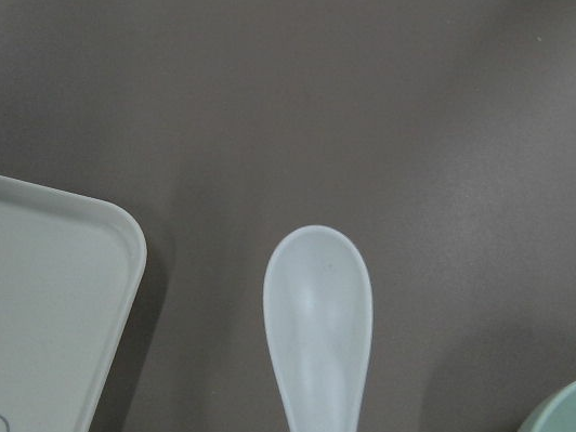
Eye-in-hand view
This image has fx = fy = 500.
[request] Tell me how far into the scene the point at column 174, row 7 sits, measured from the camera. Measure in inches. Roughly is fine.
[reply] About 14 inches
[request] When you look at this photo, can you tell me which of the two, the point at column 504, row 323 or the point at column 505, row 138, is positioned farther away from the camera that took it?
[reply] The point at column 505, row 138
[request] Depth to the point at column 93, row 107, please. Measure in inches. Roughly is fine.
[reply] About 13 inches
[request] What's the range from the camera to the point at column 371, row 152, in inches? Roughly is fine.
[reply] About 13 inches
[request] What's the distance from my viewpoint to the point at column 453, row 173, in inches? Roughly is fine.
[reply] About 13 inches
